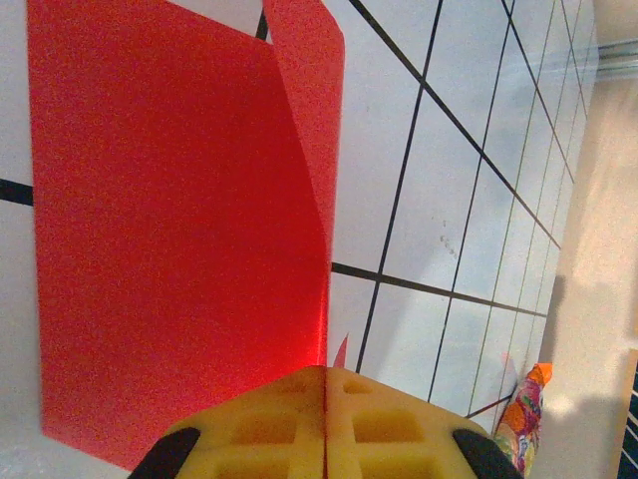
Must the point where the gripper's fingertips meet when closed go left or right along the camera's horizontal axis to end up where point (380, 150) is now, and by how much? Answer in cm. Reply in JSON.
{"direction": "right", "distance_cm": 2.7}

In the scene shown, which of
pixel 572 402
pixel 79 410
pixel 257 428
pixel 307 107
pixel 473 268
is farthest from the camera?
pixel 572 402

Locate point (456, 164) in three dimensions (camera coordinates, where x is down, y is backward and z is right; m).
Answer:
(-0.048, -0.242, 0.085)

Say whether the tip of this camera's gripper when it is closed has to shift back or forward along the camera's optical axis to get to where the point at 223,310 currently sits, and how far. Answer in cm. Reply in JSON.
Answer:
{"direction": "forward", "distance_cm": 2.5}

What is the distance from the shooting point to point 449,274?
0.260 m

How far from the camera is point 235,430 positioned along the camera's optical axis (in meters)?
0.065

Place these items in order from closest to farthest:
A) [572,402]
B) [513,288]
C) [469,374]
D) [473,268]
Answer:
[473,268] < [469,374] < [513,288] < [572,402]

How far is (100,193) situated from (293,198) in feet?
0.188

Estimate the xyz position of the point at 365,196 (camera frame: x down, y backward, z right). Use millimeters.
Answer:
(-20, -173, 21)

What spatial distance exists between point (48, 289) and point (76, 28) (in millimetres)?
56

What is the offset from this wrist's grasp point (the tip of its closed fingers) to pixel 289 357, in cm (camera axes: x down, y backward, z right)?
(0.6, -4.4, -1.1)

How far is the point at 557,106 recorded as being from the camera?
1.415 ft

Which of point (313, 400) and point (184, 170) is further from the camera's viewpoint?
point (184, 170)

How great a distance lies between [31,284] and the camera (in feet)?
0.273

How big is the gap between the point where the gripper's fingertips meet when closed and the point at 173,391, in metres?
0.046

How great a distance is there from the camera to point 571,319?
606 millimetres

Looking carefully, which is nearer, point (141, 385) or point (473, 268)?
point (141, 385)

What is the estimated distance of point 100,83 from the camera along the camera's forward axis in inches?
3.43

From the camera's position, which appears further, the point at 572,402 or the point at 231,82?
the point at 572,402

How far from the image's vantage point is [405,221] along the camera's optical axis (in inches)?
8.02

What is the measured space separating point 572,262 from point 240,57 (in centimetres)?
66.8

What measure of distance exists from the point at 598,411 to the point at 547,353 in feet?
0.319

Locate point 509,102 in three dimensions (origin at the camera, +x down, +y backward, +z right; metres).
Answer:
(-0.108, -0.303, 0.149)

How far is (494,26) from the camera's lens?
0.850ft

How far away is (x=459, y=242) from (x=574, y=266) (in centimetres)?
47.2

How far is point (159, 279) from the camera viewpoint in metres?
0.104
